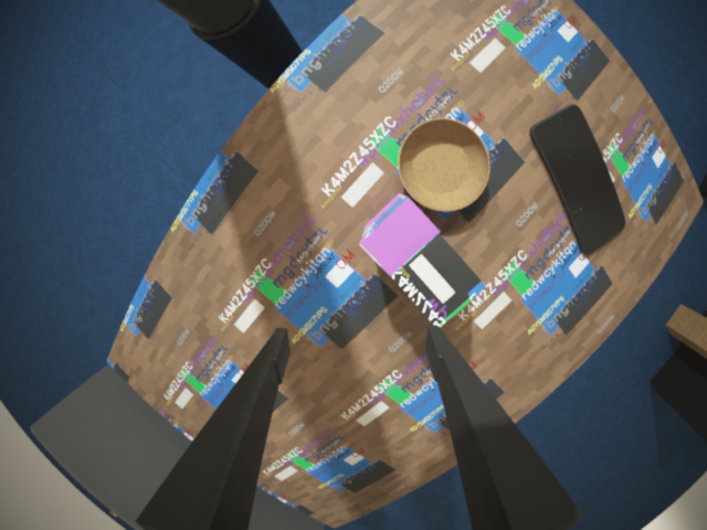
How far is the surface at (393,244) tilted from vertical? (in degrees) 90°
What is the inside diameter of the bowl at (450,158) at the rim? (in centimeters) 8.2 centimetres
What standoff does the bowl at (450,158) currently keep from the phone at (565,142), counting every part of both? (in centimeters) 6.5 centimetres
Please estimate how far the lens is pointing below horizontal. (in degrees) 75°
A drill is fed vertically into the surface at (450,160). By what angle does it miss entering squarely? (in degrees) 0°
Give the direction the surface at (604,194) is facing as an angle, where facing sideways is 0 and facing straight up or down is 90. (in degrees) 90°
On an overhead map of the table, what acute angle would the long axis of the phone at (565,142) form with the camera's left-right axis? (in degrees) 57°
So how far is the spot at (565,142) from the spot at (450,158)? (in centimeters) 13.1 centimetres
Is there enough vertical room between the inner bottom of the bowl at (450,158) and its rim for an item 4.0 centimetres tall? no
